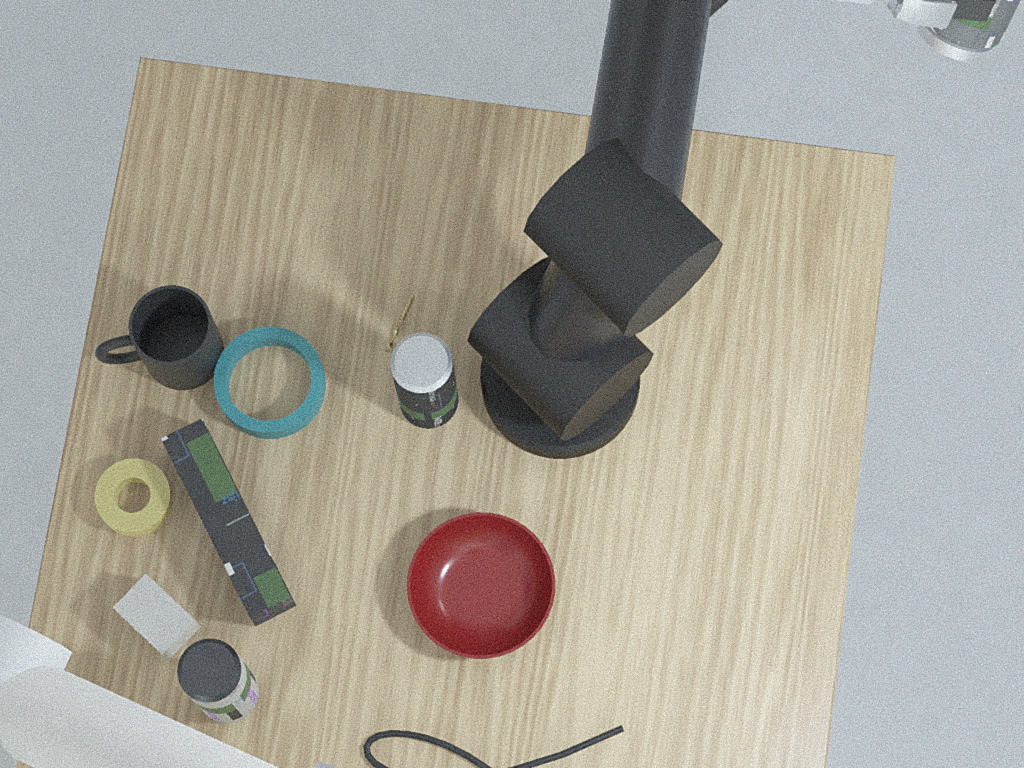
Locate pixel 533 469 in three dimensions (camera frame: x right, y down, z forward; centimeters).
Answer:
(1.9, 7.6, 230.6)

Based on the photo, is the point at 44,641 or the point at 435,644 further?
the point at 435,644

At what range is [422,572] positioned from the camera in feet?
7.430

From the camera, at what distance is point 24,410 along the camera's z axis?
3314mm

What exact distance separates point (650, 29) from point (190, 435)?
540mm

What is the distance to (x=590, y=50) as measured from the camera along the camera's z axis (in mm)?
3427

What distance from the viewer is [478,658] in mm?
2230

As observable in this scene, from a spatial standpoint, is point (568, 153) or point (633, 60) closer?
point (633, 60)

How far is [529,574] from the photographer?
7.453ft

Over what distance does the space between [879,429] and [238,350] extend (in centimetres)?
120.6

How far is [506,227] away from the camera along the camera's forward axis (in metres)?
2.366

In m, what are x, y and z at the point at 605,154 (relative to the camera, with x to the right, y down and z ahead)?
(0.074, -0.181, 2.044)

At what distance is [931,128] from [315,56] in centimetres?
81.5

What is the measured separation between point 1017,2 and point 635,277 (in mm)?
516

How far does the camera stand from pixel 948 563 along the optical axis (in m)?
3.240

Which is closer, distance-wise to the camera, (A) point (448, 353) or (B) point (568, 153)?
(A) point (448, 353)

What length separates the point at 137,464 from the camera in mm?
2295
